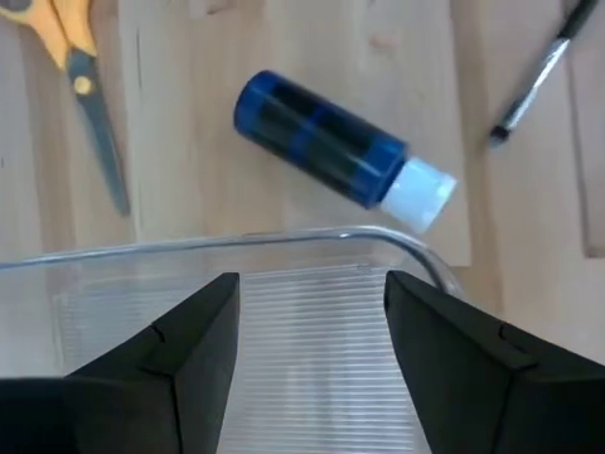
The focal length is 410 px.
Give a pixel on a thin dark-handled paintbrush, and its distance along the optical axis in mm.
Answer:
(545, 71), 178 mm

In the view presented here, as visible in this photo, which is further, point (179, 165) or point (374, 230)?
point (179, 165)

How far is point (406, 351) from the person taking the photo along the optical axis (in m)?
0.10

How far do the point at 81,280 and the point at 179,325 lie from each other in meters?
0.20

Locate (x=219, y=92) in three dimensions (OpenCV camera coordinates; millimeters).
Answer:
(-44, -72, 217)

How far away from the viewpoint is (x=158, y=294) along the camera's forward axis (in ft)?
0.75

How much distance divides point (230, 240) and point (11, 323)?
165 millimetres

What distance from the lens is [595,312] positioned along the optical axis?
17.7 cm

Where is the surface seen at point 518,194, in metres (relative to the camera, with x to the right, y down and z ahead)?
(0.094, -0.014, 0.183)

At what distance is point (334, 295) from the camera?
20.4 centimetres

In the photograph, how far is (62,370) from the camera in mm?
248

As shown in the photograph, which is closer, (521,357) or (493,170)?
(521,357)

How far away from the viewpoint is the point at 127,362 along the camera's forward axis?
6.1cm

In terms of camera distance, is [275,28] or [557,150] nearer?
[557,150]

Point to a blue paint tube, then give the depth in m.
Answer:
(322, 139), 0.174 m

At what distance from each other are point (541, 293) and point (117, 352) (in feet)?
0.58

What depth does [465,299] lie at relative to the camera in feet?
0.62

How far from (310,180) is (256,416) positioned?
0.414ft

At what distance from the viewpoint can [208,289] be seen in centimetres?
9.4
